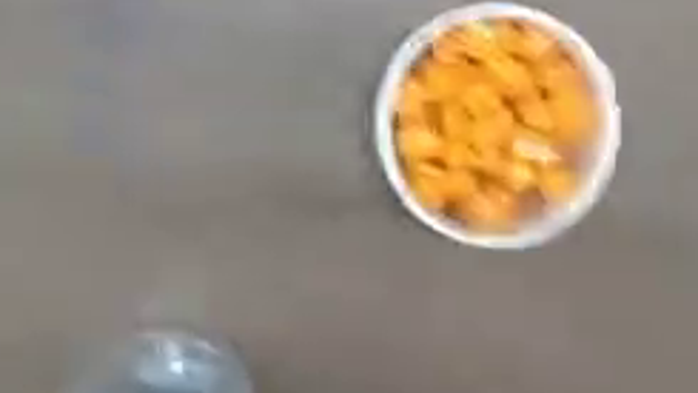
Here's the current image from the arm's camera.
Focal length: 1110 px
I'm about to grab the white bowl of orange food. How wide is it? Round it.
Approx. 12 centimeters
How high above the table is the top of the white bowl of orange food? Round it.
Approx. 6 centimeters
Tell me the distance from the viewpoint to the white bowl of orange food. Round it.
Approx. 54 centimeters
